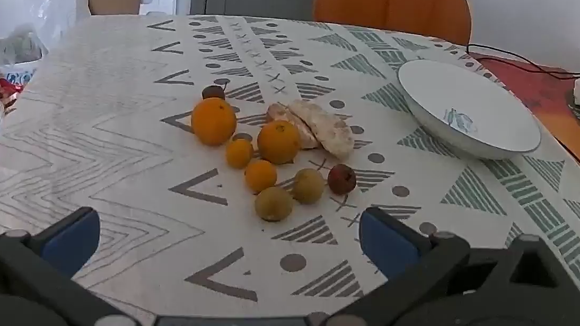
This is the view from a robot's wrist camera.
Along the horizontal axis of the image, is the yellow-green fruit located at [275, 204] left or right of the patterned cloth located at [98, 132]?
Right
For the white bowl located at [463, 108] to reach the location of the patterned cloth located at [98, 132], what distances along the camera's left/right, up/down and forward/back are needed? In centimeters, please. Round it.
Left: 43 cm, down: 3 cm and back: 12 cm
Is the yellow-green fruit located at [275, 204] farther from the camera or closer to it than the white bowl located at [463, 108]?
Closer
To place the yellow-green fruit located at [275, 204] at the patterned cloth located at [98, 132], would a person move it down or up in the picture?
Up
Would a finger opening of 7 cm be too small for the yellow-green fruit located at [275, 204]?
No
